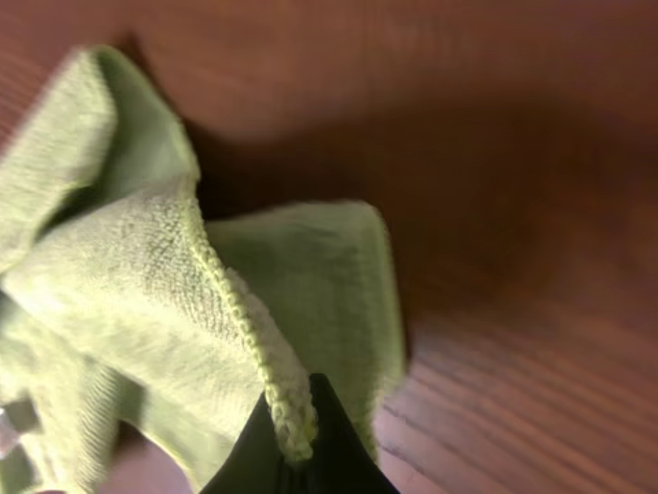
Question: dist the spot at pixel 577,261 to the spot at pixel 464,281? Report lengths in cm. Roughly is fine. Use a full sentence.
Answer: The vector from the spot at pixel 577,261 to the spot at pixel 464,281 has a length of 3 cm.

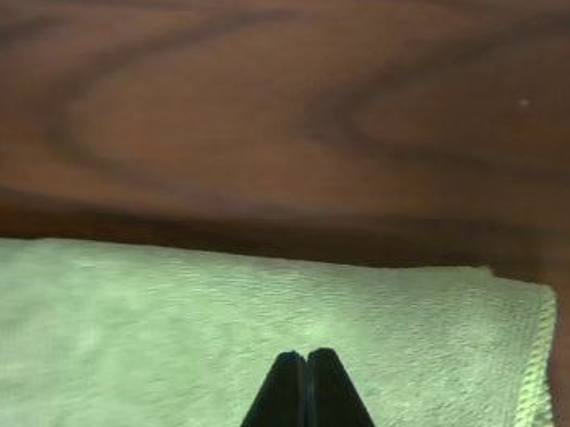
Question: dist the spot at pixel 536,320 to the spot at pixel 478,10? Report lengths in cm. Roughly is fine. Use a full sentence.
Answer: The vector from the spot at pixel 536,320 to the spot at pixel 478,10 has a length of 11 cm.

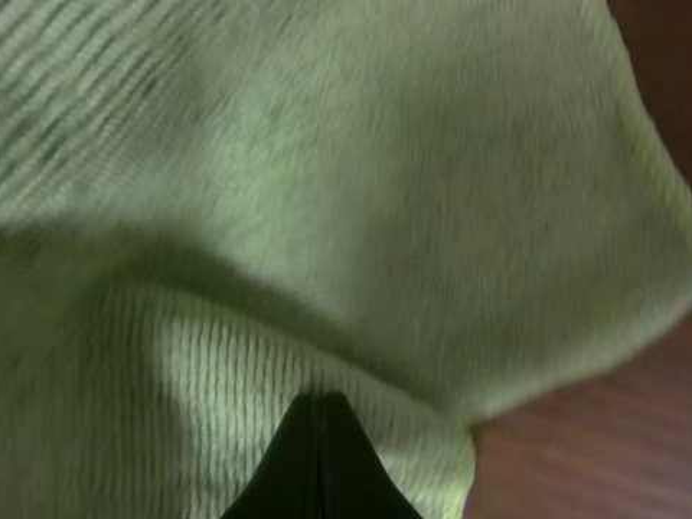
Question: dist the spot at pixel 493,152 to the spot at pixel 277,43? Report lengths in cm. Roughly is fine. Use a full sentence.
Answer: The vector from the spot at pixel 493,152 to the spot at pixel 277,43 has a length of 5 cm.

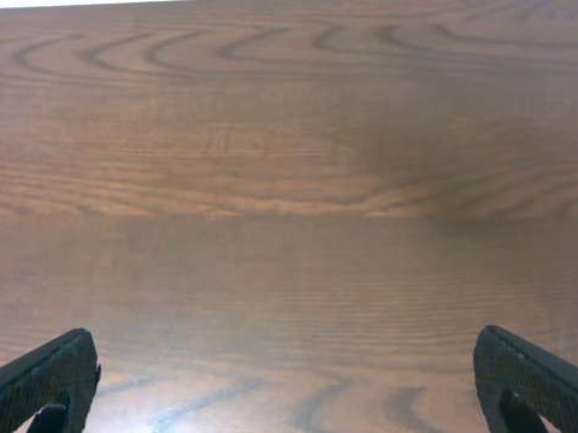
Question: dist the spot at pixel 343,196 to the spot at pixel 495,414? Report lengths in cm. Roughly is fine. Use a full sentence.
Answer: The vector from the spot at pixel 343,196 to the spot at pixel 495,414 has a length of 38 cm.

